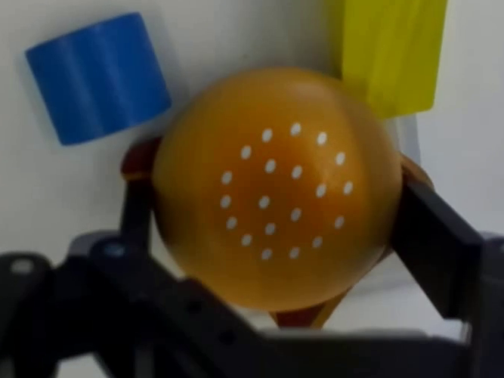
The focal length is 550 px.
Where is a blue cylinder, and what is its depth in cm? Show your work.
Pixel: (100, 79)
Edge pixels: (43, 100), (156, 59)
Size in the image = sqrt((156 - 43)^2 + (100 - 59)^2) = 120 px
Physical size: about 3.3 cm
Depth = focal length * physical size / size in the image = 550 * 3.3 / 120 = 15.1 cm
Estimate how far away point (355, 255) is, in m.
0.15
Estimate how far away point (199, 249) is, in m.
0.15
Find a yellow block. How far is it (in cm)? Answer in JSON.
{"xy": [391, 0], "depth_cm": 14.4}
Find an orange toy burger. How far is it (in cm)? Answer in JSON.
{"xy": [279, 129], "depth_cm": 14.2}
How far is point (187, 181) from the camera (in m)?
0.15
